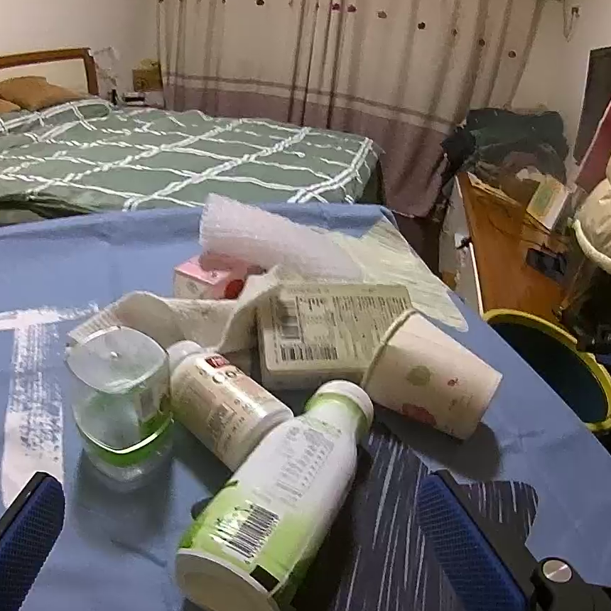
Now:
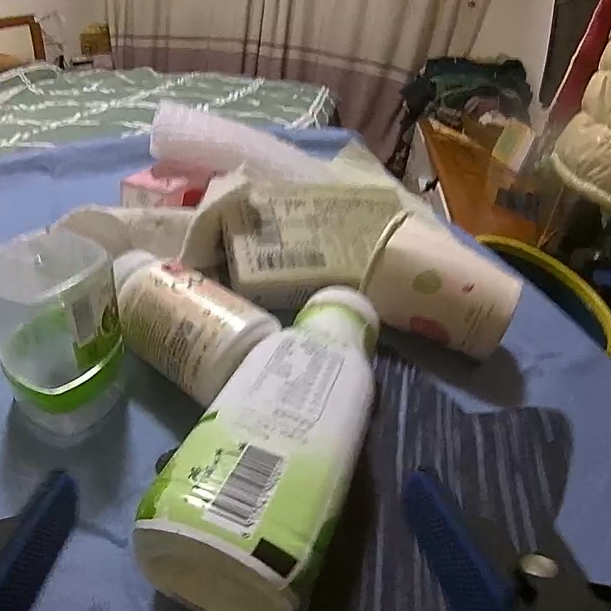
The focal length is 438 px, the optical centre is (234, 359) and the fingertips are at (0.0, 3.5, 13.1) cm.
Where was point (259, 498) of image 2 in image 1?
[259, 541]
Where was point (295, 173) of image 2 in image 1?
[322, 266]
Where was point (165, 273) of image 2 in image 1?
[208, 365]
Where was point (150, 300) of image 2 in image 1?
[195, 387]
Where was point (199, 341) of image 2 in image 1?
[230, 423]
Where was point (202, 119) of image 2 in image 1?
[245, 215]
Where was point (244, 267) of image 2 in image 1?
[270, 357]
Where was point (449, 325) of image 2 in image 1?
[435, 412]
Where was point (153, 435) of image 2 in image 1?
[191, 487]
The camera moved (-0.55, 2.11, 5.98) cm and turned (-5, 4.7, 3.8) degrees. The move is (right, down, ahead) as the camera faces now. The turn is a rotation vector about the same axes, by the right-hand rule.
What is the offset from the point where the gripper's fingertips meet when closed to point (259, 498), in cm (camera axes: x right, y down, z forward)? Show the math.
In image 1: (259, 541)
Lens distortion: too large to triangulate
Depth ≈ 10.2 cm
Right of the camera ≈ 0.6 cm
Down from the camera ≈ 3.4 cm
From the fingertips = (right, down, depth) − fingertips = (0.6, 3.4, 10.2) − (0.0, 3.5, 13.1) = (0.6, -0.1, -2.9) cm
Between the fingers? maybe
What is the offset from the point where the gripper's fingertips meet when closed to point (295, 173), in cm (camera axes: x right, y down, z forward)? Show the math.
In image 1: (322, 266)
Lens distortion: too large to triangulate
Depth ≈ 29.1 cm
Right of the camera ≈ 4.3 cm
Down from the camera ≈ -13.3 cm
From the fingertips = (right, down, depth) − fingertips = (4.3, -13.3, 29.1) − (0.0, 3.5, 13.1) = (4.3, -16.8, 16.0) cm
Between the fingers? no
